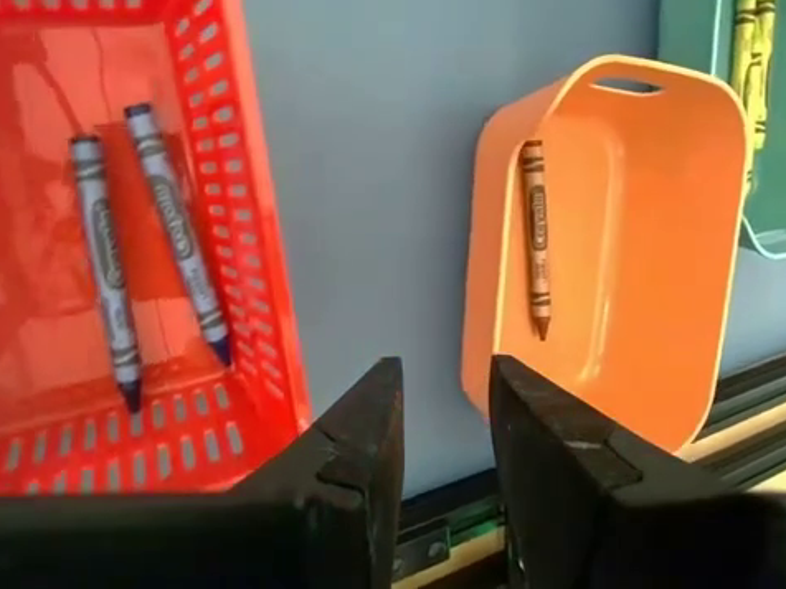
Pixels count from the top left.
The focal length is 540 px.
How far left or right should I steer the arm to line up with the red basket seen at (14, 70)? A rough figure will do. left 125 millimetres
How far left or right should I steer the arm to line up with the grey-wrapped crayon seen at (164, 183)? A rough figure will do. left 87 millimetres
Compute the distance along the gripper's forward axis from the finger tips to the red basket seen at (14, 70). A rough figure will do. ~73 millimetres
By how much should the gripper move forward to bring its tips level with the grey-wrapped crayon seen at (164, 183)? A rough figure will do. ~77 millimetres
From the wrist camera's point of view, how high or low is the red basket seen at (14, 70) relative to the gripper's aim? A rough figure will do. up 62 millimetres
